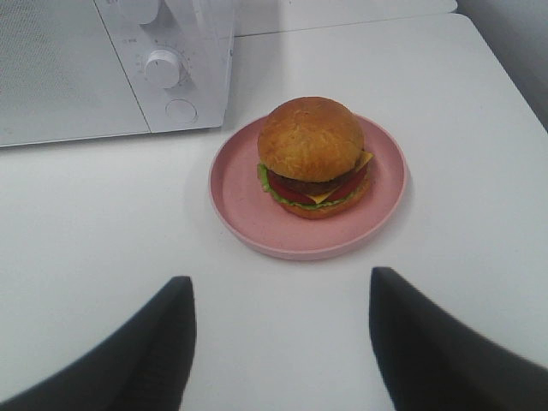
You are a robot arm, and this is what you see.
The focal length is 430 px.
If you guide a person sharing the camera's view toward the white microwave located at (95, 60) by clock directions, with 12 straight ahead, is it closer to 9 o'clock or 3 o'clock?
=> 9 o'clock.
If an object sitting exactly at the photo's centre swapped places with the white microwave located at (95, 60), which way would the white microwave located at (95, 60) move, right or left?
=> Right.
